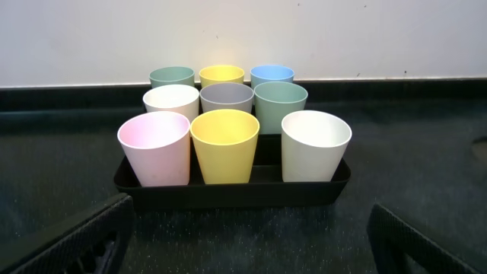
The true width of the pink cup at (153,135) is 66 millimetres.
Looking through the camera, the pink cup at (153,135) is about 296 millimetres away.
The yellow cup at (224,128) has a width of 64 millimetres.
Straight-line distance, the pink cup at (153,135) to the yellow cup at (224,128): 86 millimetres.
